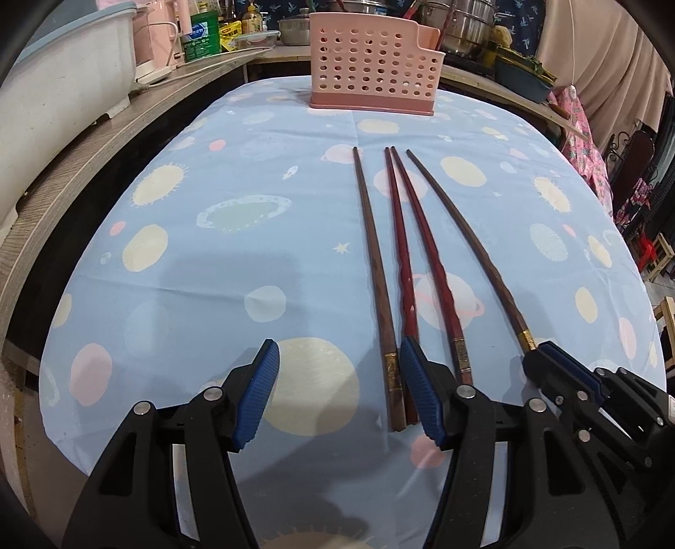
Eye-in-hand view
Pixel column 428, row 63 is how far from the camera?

Roughly 25.2 cm from the viewpoint.

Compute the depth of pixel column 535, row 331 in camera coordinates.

13.5 cm from the camera.

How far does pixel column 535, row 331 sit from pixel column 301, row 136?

Roughly 28.1 cm.

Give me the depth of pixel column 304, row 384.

The camera is 11.9 cm from pixel column 304, row 384.

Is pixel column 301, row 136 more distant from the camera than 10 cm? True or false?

true

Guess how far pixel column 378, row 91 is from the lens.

I'd estimate 29.0 cm.

